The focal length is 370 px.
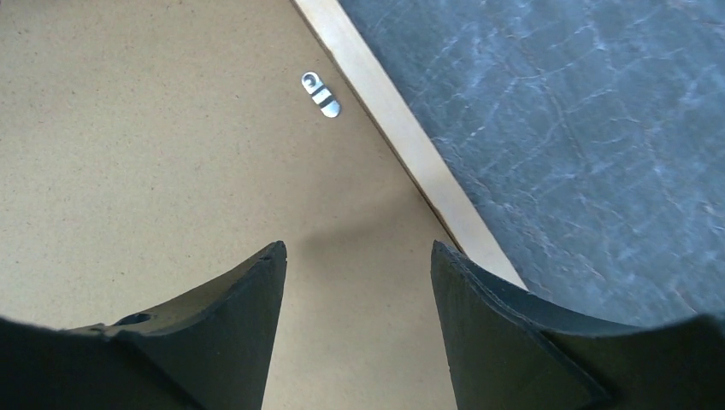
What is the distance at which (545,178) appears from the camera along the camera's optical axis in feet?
0.60

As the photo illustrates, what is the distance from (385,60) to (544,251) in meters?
0.12

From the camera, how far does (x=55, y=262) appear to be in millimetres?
172

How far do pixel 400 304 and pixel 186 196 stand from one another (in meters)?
0.11

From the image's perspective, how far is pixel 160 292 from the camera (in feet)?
0.57

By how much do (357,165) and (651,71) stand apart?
0.15 metres

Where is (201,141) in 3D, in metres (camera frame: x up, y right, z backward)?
(0.030, -0.073, -0.170)

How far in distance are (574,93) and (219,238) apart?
0.18 m

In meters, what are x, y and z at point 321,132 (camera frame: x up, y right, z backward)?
(0.034, -0.018, -0.172)

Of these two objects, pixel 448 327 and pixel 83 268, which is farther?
pixel 83 268

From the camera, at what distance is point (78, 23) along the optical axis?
0.537 feet

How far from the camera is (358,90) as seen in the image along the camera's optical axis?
0.17m

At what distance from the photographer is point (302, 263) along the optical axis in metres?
0.18

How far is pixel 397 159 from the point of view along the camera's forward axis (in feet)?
0.57

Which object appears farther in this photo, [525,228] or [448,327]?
[525,228]

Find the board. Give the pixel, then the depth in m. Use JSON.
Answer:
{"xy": [155, 154], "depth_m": 0.169}

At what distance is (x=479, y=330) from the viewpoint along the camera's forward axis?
0.09m

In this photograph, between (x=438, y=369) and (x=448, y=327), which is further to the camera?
(x=438, y=369)
